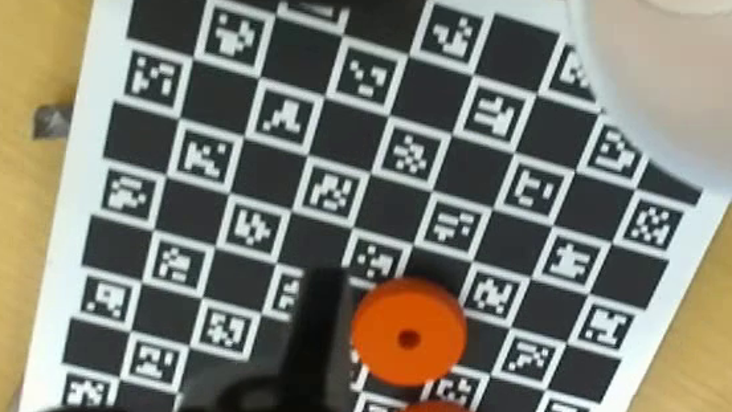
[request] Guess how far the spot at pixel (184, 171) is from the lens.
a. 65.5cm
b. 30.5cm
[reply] b. 30.5cm
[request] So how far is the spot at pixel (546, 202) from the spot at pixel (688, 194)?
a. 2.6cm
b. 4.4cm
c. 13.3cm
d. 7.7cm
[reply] b. 4.4cm
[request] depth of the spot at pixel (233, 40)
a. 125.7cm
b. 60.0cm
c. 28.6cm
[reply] c. 28.6cm
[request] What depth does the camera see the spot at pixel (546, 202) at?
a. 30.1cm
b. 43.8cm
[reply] a. 30.1cm
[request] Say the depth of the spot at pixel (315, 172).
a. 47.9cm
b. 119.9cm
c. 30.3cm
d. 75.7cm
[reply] c. 30.3cm
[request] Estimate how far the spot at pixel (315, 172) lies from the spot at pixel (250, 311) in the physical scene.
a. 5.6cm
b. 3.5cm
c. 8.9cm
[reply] a. 5.6cm
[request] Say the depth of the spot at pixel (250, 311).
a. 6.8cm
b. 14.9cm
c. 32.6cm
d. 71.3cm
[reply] c. 32.6cm
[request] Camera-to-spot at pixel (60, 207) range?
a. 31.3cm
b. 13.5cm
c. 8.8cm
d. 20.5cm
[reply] a. 31.3cm
